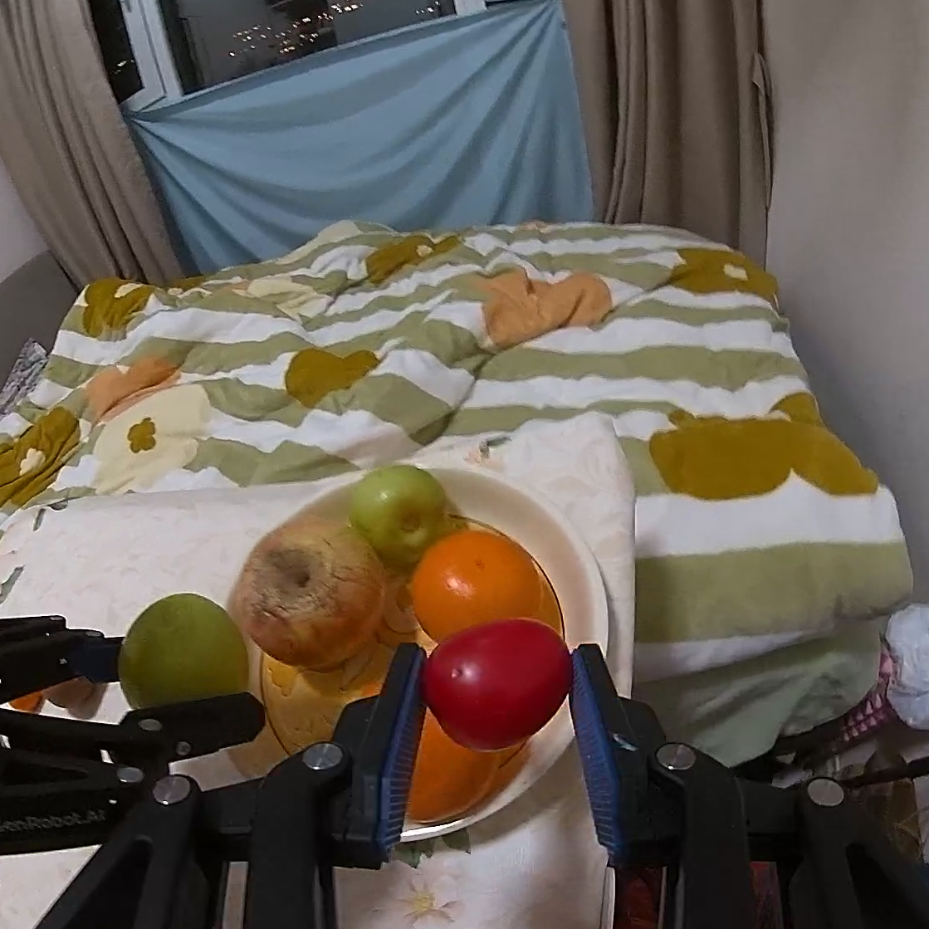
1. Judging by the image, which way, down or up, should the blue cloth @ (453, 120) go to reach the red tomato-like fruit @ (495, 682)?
down
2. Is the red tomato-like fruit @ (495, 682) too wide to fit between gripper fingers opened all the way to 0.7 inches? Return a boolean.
true
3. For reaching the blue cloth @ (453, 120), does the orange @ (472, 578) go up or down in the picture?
up
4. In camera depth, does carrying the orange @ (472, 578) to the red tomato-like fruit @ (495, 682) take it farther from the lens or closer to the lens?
closer
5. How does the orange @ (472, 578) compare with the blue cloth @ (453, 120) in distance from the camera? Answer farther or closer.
closer
